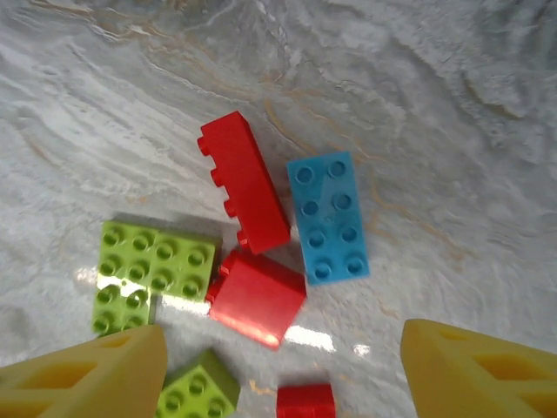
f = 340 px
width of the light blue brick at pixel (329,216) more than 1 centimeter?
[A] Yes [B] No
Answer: A
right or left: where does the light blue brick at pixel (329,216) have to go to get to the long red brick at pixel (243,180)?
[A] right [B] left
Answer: B
